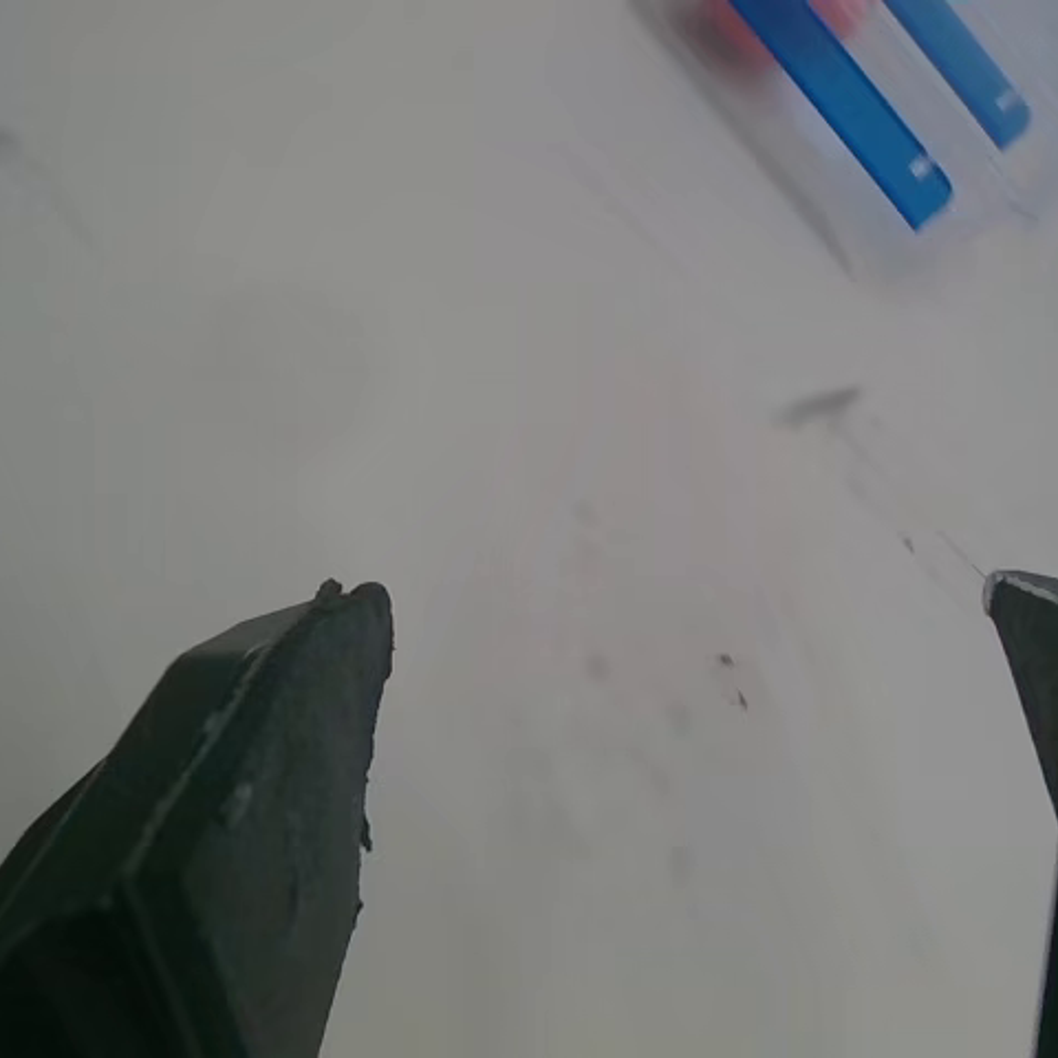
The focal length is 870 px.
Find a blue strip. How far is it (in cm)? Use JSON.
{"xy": [867, 137], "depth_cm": 37.8}
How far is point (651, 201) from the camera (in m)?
0.296
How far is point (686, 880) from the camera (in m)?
0.177
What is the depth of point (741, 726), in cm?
20.8
